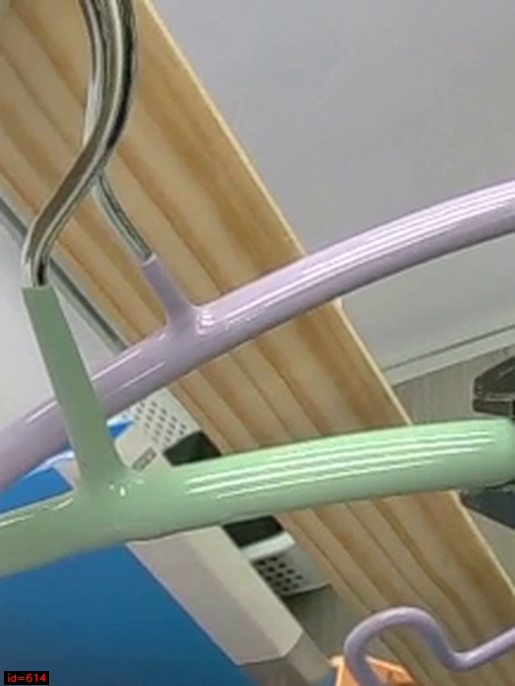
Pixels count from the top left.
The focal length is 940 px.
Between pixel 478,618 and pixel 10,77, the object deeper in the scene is pixel 478,618.
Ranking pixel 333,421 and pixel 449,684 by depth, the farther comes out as pixel 449,684.
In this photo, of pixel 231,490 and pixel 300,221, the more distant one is pixel 300,221.
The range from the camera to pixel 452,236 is 15.6 centimeters.
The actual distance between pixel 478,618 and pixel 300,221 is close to 68.5 centimeters.
